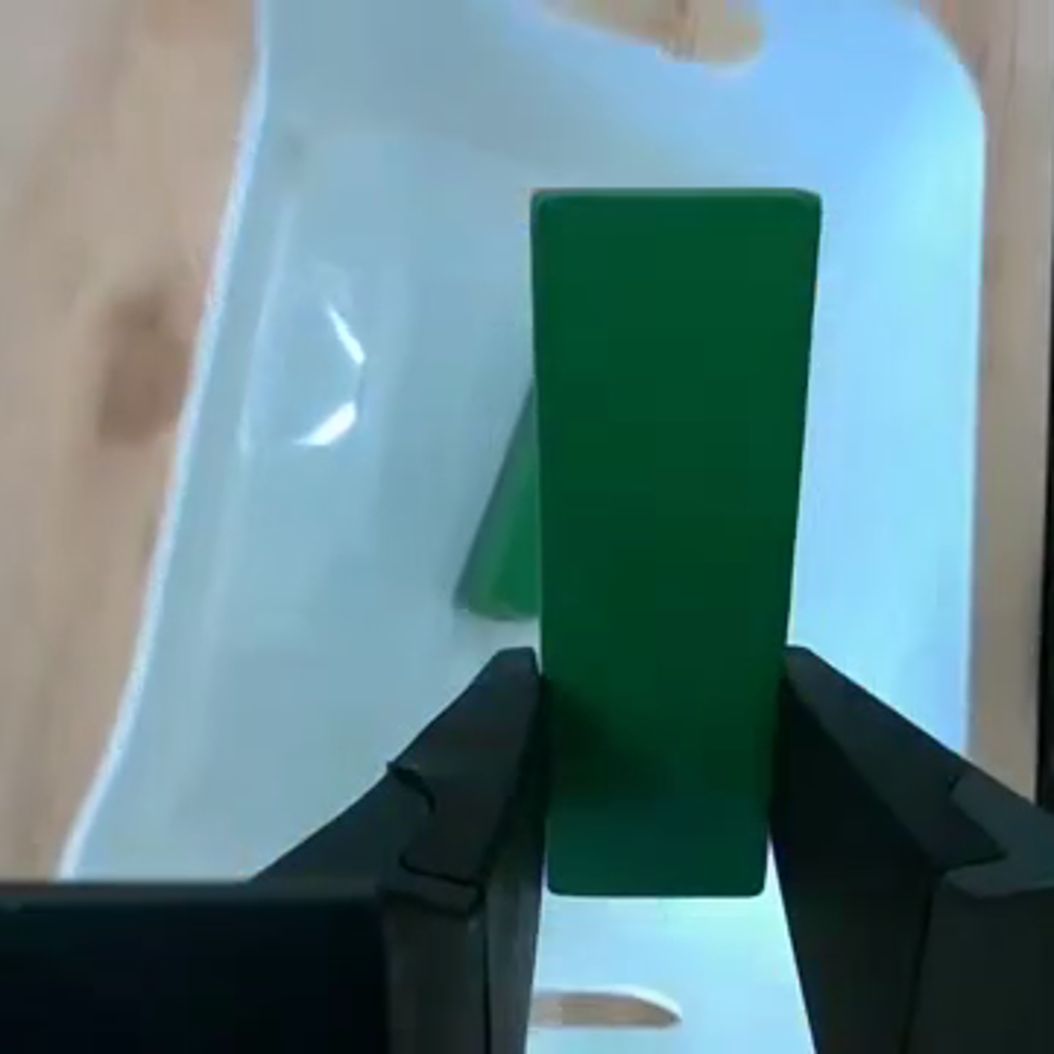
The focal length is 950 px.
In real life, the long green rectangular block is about 0.070 m long.
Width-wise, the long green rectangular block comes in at 0.023 m.
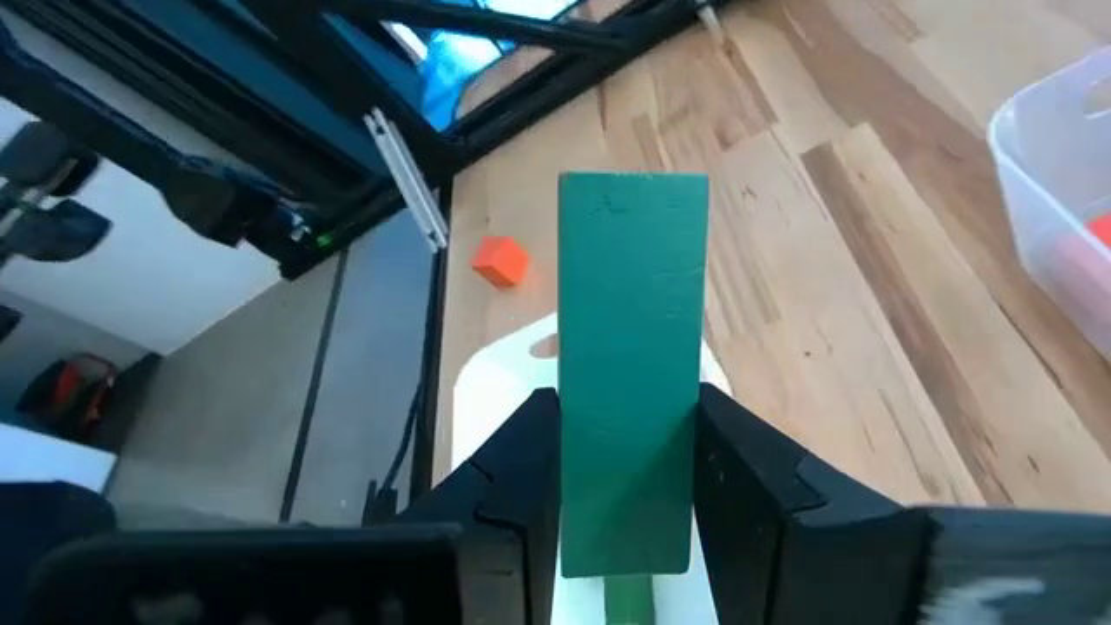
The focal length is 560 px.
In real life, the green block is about 0.070 m long.
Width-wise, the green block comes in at 0.024 m.
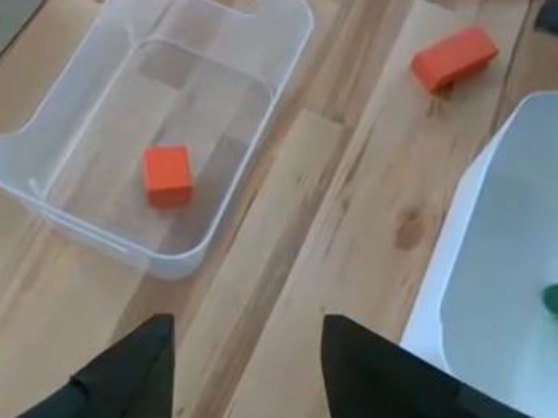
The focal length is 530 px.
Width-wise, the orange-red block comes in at 0.031 m.
